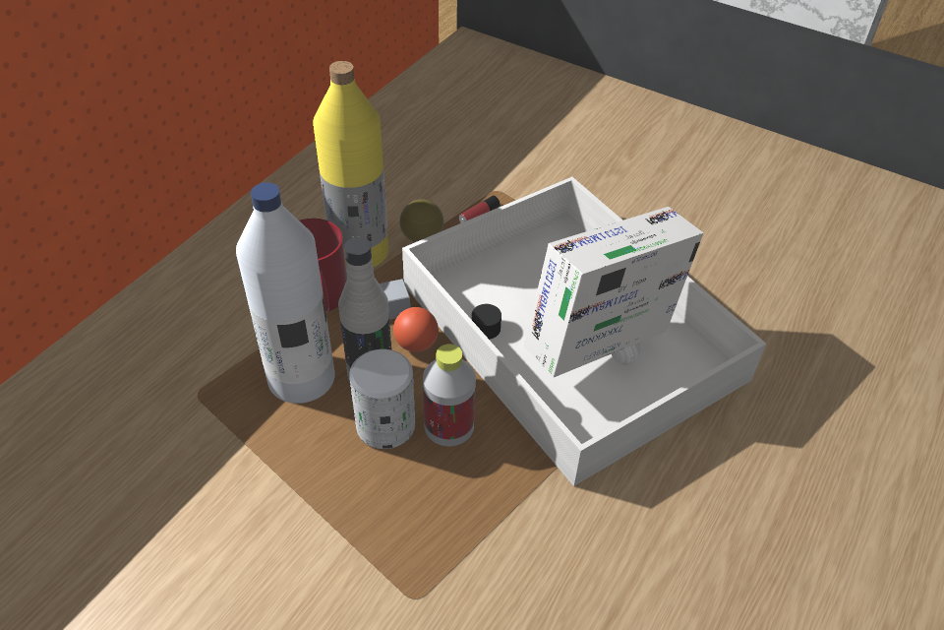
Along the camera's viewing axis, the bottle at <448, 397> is 100.6 cm out.
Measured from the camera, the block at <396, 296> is 119.8 cm away.
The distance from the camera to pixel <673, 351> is 118.6 cm.
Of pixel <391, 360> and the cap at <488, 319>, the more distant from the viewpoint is the cap at <488, 319>.
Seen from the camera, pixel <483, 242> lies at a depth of 129.5 cm.
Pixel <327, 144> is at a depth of 112.9 cm.
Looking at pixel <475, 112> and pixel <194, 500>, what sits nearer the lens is pixel <194, 500>.
